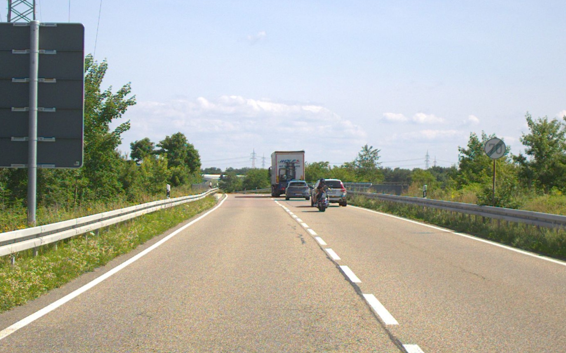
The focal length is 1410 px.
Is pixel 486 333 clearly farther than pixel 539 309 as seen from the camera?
No

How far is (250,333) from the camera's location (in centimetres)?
1382

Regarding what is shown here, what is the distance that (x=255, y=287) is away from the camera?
64.4 ft

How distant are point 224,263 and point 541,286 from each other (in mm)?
6773

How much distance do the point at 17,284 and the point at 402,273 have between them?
7.94 meters

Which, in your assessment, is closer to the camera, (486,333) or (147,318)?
(486,333)

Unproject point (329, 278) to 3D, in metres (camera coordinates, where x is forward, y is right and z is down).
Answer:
(21.46, 0.70, 1.54)

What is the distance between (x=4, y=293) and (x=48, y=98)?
1679 centimetres

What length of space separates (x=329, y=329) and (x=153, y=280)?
709 centimetres

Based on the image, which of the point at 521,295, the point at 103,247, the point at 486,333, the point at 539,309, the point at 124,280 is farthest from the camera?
the point at 103,247

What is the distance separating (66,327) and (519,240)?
20178 millimetres

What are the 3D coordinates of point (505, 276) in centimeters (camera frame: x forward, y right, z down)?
(2225, 348, 156)

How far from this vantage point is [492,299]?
18.1m

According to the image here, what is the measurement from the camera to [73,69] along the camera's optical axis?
31.9m

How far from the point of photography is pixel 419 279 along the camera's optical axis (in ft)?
70.7

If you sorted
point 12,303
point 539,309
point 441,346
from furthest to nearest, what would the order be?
point 539,309, point 12,303, point 441,346

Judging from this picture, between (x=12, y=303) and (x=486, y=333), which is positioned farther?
(x=12, y=303)

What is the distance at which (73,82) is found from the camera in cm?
3187

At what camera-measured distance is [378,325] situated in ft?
48.5

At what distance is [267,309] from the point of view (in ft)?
54.2

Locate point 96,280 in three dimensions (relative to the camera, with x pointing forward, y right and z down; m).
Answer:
(20.96, -2.77, 1.54)

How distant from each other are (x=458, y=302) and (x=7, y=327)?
19.6 feet

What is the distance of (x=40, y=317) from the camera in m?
15.2
